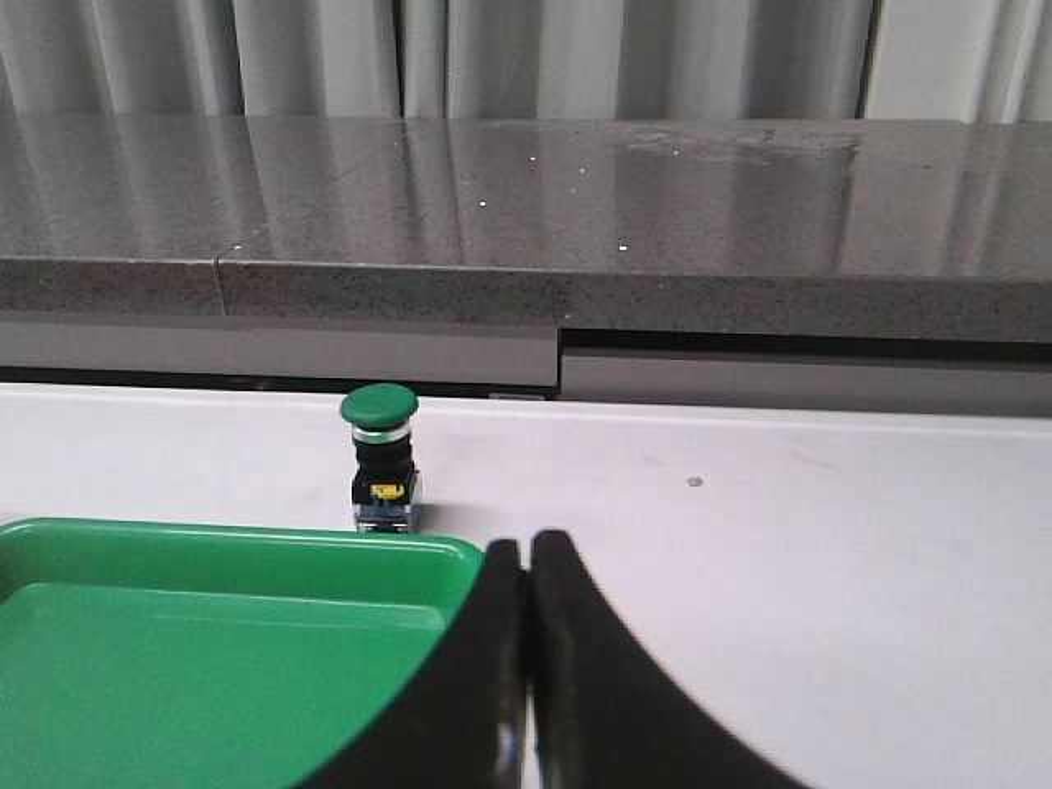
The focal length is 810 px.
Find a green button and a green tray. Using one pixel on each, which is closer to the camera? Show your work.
Green button: pixel (373, 406), depth ≈ 39.6 cm
Green tray: pixel (176, 656), depth ≈ 35.0 cm
Compare the depths: 35.0 < 39.6
Answer: green tray
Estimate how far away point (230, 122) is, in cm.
102.4
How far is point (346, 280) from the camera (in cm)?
52.5
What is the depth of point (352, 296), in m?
0.529
